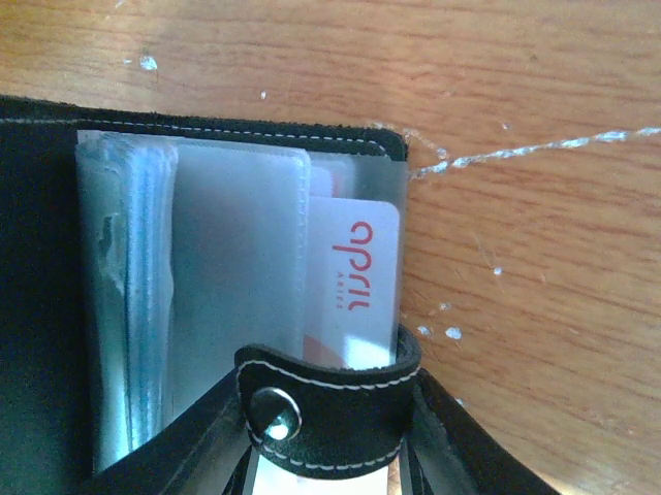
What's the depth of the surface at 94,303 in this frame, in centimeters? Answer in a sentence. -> The z-distance from the camera to the surface at 94,303 is 9.0 centimeters.
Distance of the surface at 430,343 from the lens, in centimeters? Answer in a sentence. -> The distance from the camera to the surface at 430,343 is 9.3 centimeters.
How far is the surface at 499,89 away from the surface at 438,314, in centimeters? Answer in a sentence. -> Going straight from the surface at 499,89 to the surface at 438,314 covers 4.8 centimeters.
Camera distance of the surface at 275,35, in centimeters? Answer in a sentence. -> The camera's distance to the surface at 275,35 comes out to 9.2 centimeters.
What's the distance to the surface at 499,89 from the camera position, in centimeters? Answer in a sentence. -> The photo places the surface at 499,89 at a depth of 7.6 centimeters.
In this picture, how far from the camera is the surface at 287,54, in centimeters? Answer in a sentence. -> The range from the camera to the surface at 287,54 is 9.2 centimeters.
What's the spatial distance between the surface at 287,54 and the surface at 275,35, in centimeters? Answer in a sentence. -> A string stretched from the surface at 287,54 to the surface at 275,35 would measure 0.5 centimeters.
